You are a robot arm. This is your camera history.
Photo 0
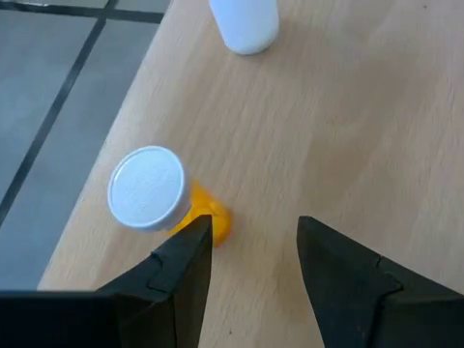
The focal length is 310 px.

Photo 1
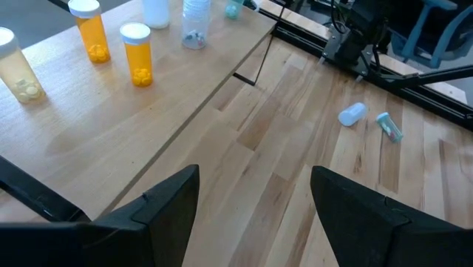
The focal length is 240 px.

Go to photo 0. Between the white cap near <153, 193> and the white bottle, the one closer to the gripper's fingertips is the white cap.
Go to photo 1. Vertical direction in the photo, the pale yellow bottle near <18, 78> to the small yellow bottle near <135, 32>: up.
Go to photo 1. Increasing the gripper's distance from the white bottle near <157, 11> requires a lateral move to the right.
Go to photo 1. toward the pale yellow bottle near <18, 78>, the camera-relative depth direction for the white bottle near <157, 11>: closer
